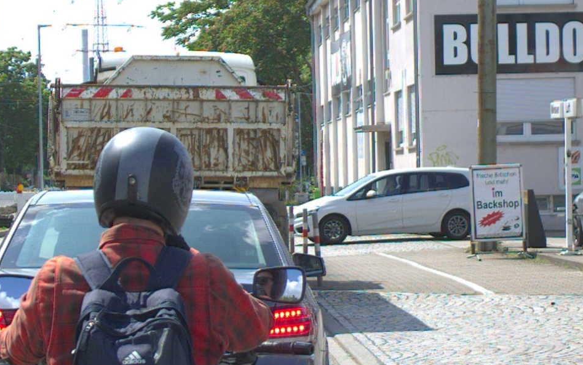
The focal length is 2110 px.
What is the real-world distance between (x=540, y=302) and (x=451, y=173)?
24891 millimetres

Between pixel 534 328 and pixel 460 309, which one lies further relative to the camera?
pixel 460 309

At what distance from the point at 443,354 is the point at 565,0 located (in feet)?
109

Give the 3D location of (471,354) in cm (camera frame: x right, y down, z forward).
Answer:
(149, 141, 1750)

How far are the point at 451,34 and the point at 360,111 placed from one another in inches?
898

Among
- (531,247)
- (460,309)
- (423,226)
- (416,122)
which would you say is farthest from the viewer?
(416,122)

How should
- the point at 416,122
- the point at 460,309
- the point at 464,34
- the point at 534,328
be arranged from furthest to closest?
1. the point at 416,122
2. the point at 464,34
3. the point at 460,309
4. the point at 534,328

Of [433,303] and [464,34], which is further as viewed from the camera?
[464,34]

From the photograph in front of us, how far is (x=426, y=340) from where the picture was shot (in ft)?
62.8

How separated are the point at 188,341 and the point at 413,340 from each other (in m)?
14.4

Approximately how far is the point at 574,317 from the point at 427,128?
104 ft

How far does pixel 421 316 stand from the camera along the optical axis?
22.3 metres

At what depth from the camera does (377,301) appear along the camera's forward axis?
24747 millimetres

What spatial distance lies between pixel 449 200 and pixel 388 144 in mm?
17432

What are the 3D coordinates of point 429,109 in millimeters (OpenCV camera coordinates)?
(3456, -1818, 52877)

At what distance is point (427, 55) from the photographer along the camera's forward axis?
5220cm

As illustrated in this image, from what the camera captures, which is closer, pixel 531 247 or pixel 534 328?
pixel 534 328

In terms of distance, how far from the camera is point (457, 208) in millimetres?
46589

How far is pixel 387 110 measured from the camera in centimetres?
6395

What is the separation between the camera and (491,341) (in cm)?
1861

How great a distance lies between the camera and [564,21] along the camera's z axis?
49.9 m

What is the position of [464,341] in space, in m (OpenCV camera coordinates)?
(1.56, 1.42, 19.01)

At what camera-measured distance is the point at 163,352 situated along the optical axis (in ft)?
15.3
